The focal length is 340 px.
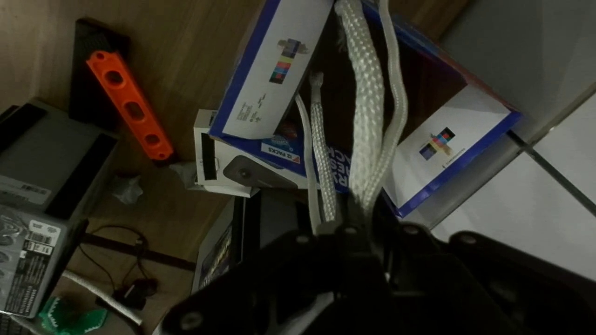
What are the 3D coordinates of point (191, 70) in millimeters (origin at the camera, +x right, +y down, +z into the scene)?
(-164, -150, 519)

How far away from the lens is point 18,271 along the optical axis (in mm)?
448

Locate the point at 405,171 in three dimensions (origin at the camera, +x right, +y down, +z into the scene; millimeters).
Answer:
(128, 2, 409)

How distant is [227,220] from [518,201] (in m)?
0.449

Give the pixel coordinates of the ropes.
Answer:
(369, 97)

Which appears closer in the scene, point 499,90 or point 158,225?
point 499,90

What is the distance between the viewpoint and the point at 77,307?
838mm

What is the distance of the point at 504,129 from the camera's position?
0.340 metres

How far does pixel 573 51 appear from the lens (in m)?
0.339

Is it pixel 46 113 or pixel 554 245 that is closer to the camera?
pixel 554 245

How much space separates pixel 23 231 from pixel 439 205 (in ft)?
1.643

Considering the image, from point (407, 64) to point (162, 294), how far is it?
0.760 metres

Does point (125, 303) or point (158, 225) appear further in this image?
point (125, 303)

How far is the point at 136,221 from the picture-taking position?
0.690m

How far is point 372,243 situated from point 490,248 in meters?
0.048

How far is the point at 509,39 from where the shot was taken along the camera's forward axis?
1.358 ft

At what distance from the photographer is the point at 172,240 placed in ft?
2.403

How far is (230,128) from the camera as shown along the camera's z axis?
0.321 m
